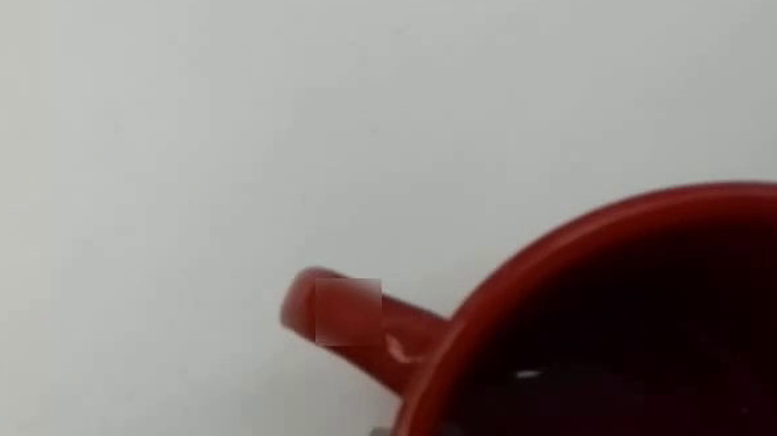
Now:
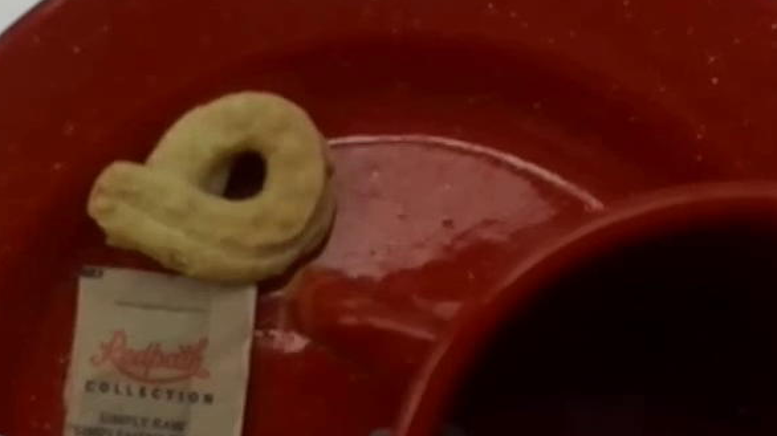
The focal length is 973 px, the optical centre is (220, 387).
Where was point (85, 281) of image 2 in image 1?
out of view
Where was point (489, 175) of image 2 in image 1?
out of view
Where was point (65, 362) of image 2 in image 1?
out of view
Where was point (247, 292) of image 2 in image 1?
out of view
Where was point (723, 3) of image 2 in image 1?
out of view
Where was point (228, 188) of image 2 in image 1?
out of view
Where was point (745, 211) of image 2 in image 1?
moved
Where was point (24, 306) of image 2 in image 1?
out of view
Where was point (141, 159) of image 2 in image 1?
out of view
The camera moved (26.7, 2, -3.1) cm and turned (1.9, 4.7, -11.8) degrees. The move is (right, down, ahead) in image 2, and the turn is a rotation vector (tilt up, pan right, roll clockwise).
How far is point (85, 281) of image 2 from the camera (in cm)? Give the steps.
Match in image 1: out of view, so can't triangulate
Depth ≈ 23.0 cm
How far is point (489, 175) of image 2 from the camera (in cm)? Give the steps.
Match in image 1: out of view, so can't triangulate
Depth ≈ 22.1 cm
